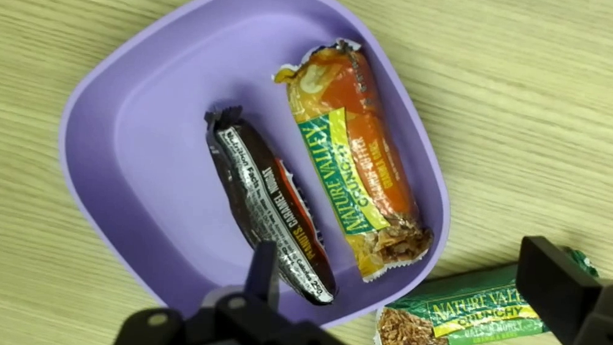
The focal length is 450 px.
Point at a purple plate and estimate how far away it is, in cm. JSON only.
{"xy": [200, 62], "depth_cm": 23.1}
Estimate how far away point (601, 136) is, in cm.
22.9
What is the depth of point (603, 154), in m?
0.232
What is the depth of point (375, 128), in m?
0.209
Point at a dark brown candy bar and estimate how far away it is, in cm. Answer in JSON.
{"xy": [268, 206], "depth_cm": 23.4}
